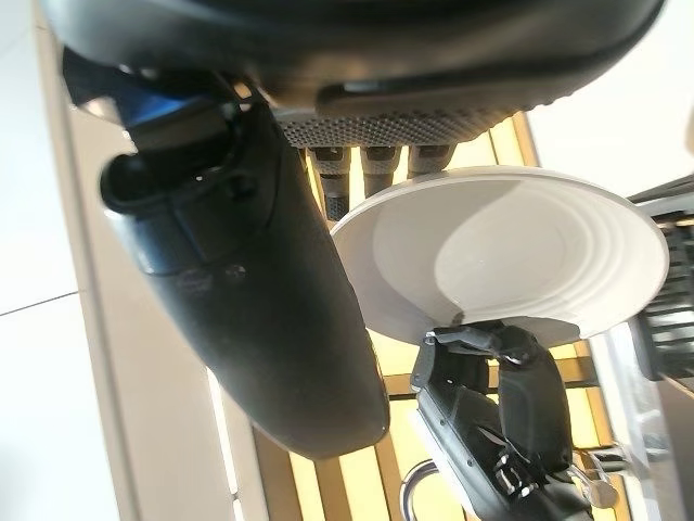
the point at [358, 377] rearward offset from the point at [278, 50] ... 3.3 centimeters.
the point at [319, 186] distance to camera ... 13.8 centimeters.
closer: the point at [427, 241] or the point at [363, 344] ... The point at [363, 344].
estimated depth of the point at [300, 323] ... 6.1 centimeters.
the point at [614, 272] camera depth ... 18.6 centimeters.
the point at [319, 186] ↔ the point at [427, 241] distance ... 8.9 centimeters.
